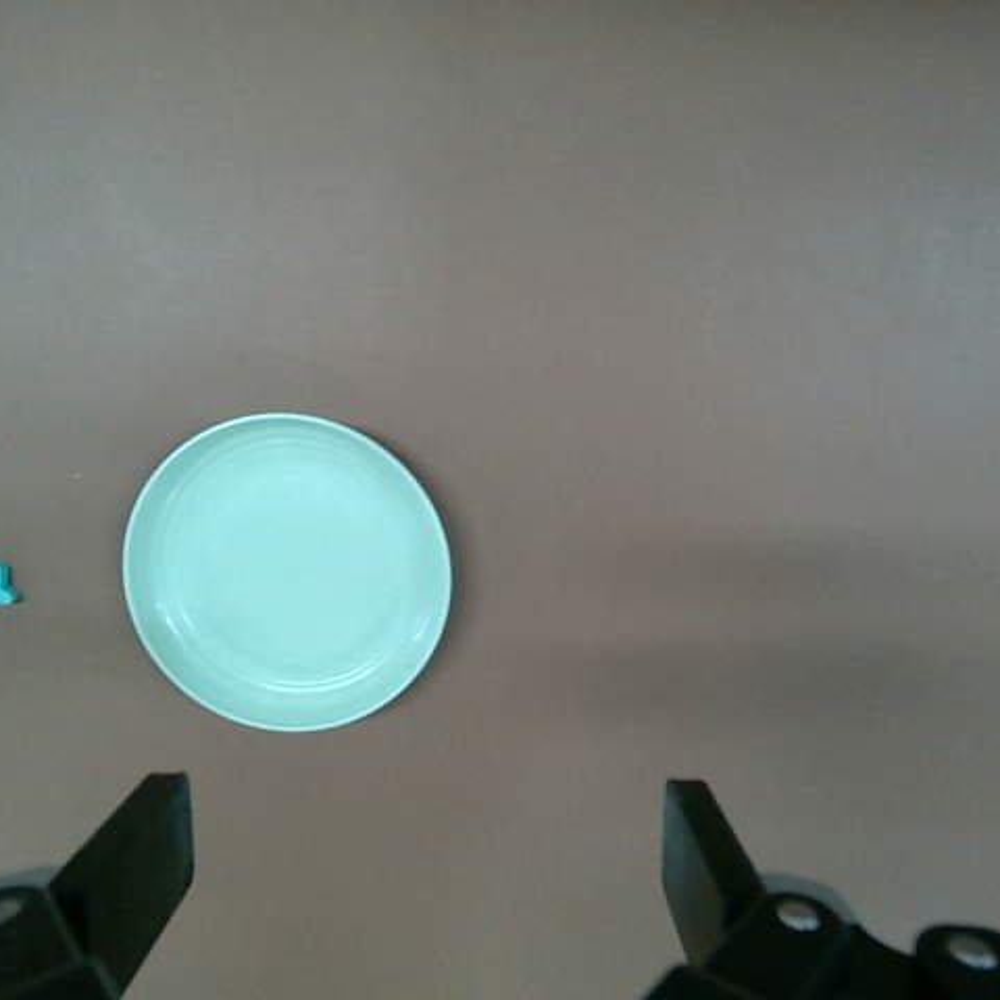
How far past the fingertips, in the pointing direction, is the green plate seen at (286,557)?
0.345 m
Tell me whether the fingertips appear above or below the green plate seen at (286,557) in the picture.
below
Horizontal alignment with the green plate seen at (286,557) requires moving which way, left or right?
left
